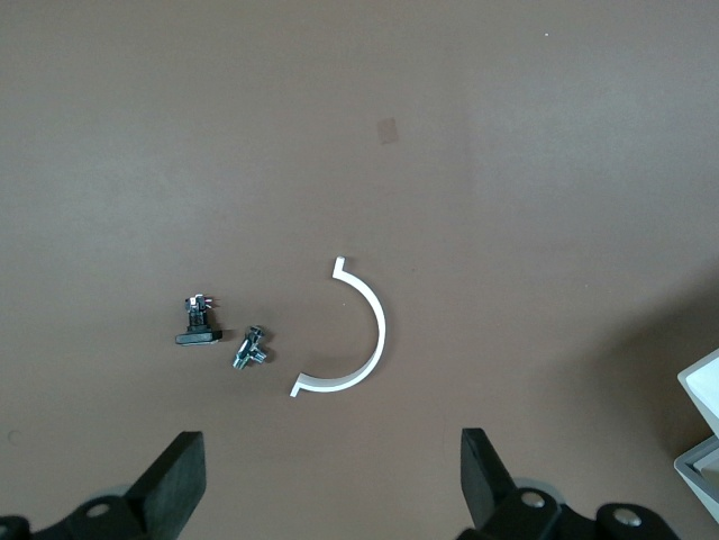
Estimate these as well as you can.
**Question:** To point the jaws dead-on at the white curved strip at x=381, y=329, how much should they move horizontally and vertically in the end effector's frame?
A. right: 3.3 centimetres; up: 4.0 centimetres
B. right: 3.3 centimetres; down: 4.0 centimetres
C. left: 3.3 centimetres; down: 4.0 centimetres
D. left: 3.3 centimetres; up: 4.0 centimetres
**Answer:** B

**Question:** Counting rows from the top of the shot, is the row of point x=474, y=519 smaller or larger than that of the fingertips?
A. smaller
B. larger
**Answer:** B

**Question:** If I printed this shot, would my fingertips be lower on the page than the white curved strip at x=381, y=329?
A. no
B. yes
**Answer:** B

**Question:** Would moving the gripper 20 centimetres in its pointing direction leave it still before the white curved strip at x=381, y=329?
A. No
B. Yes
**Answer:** B

